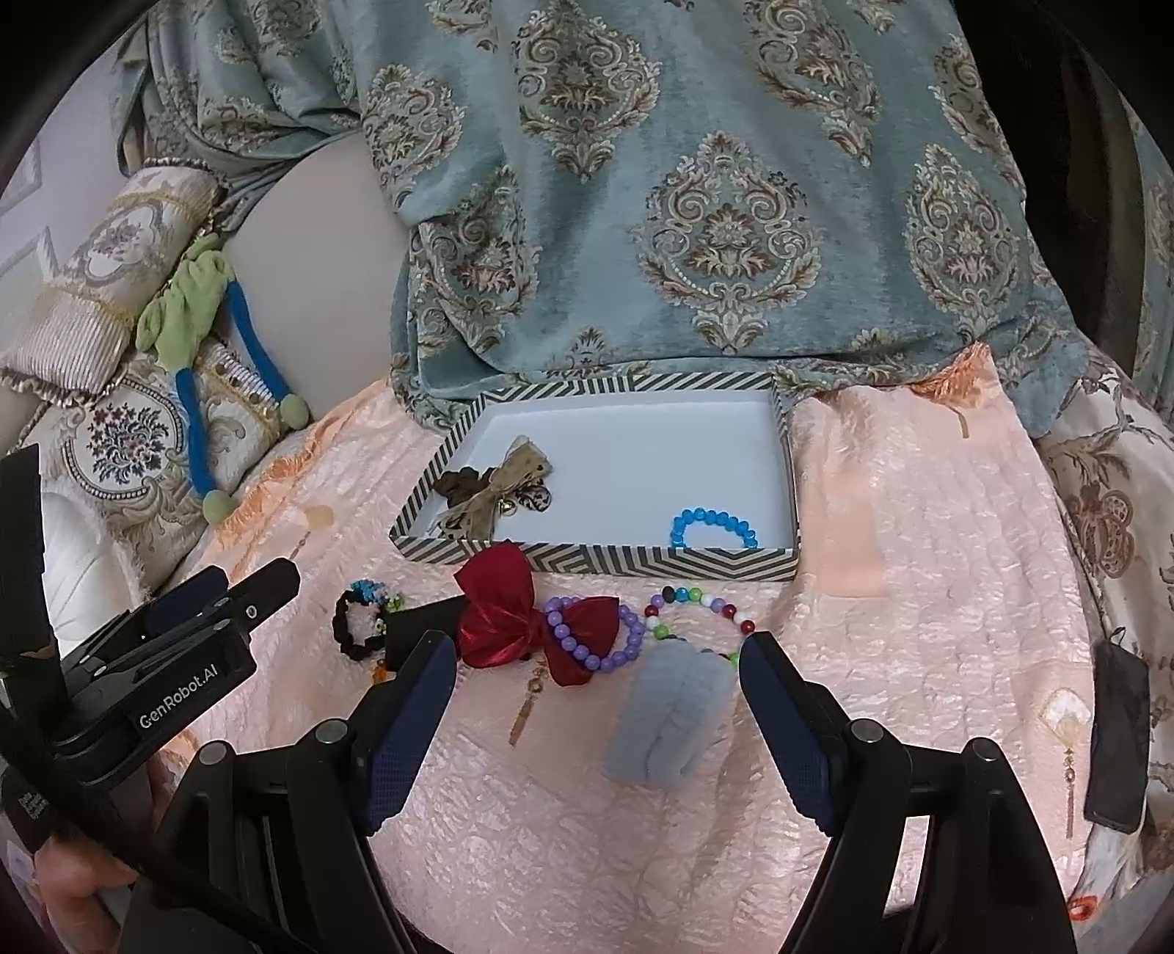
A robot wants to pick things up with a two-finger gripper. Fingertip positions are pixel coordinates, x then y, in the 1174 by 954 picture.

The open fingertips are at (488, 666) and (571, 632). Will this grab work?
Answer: No

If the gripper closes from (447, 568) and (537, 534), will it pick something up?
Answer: No

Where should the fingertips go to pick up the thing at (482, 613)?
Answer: [[445, 613], [566, 573]]

